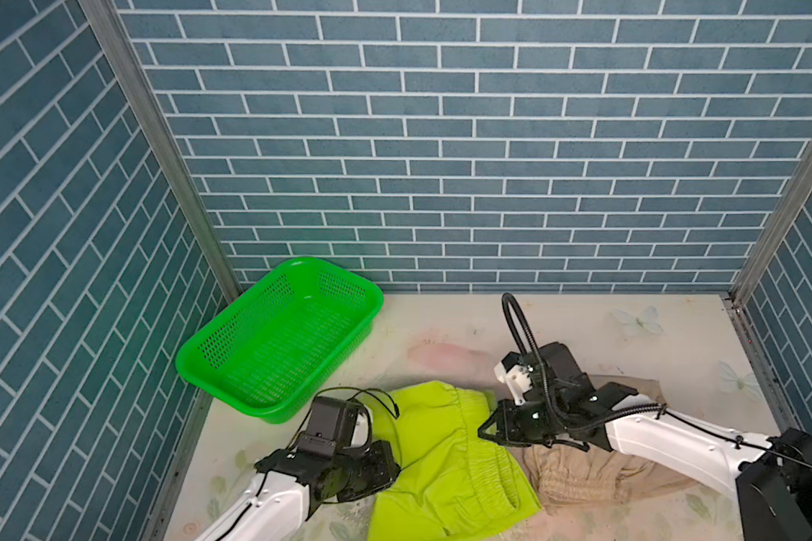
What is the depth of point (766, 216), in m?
1.13
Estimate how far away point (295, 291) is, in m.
1.21
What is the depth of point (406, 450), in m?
0.88
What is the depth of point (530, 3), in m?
0.81
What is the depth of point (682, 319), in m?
1.23
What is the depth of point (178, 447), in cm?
104.1
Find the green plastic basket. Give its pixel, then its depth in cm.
(275, 341), 115.8 cm
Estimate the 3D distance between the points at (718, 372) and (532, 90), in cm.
68.2
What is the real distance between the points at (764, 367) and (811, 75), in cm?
58.4
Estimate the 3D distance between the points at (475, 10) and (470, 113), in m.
0.16
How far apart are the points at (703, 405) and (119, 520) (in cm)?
107.6
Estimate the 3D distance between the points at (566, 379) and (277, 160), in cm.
71.5
